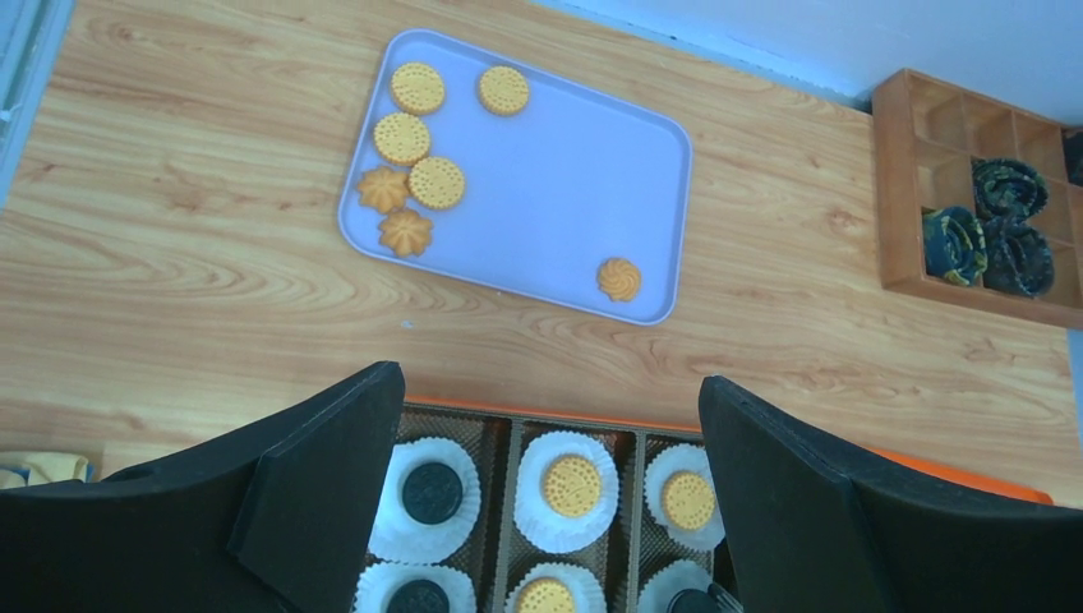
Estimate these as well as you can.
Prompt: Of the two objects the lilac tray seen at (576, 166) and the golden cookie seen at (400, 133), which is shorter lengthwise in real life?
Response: golden cookie

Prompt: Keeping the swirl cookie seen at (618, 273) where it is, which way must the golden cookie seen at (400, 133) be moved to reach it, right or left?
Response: right

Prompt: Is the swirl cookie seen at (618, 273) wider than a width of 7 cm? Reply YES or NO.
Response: NO

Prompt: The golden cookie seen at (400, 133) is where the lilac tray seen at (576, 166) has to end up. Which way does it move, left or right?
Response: left

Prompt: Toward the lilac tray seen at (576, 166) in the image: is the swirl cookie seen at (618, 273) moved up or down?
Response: up

